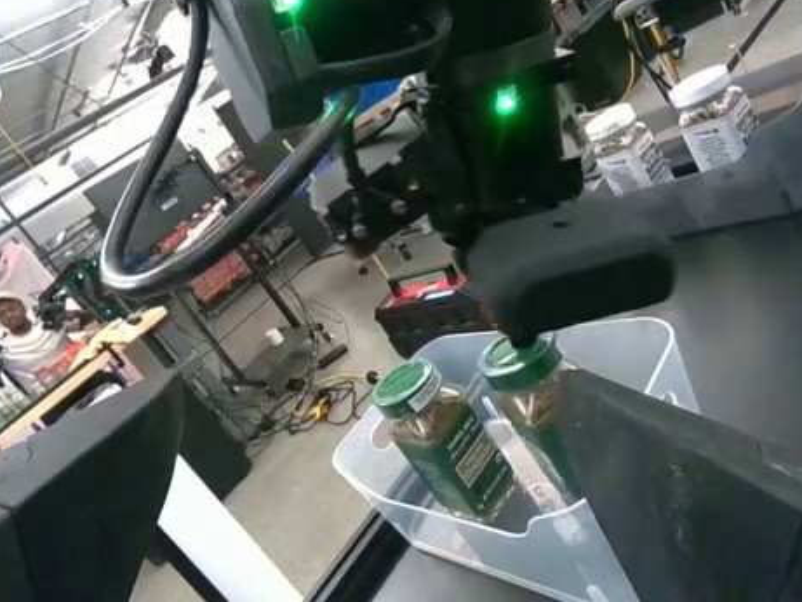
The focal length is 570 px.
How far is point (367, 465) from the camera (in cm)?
39.6
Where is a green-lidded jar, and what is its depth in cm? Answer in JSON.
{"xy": [446, 444], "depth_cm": 34.3}
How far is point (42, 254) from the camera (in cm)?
378.2
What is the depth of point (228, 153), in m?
5.294
